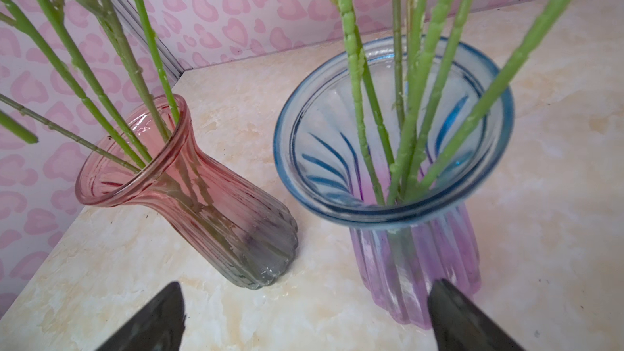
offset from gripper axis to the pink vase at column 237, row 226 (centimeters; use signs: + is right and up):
[-6.4, -9.7]
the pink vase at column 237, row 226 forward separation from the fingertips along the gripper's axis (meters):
0.138
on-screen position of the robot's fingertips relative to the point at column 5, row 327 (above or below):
above
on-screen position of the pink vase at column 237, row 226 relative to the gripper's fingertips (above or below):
above
